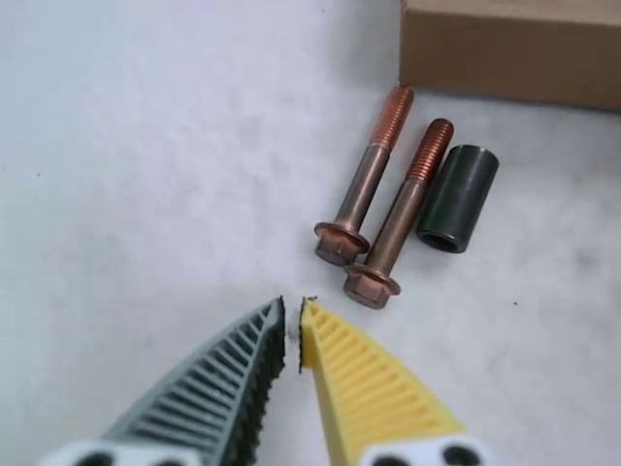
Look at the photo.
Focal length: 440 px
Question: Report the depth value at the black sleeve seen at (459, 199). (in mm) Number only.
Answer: 145

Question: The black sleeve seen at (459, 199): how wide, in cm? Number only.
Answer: 1.9

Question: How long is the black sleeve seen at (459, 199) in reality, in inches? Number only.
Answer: 1.5

